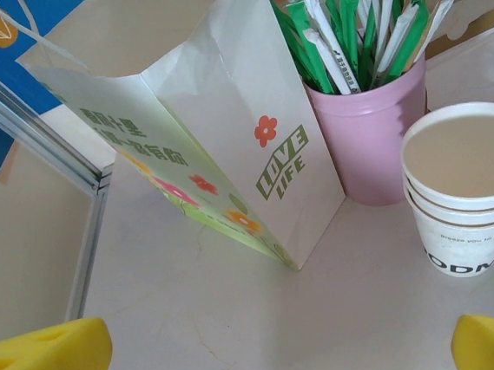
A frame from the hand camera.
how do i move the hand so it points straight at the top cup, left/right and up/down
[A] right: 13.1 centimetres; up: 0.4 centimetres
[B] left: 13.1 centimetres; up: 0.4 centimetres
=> A
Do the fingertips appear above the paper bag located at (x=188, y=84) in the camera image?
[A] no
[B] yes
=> A
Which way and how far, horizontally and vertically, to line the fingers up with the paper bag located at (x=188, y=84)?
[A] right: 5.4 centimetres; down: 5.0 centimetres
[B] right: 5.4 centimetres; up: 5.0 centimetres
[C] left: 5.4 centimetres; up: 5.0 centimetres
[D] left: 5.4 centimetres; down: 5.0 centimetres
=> C
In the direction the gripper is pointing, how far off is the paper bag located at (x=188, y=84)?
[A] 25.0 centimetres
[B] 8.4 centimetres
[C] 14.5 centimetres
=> C
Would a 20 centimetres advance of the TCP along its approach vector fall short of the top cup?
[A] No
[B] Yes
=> A
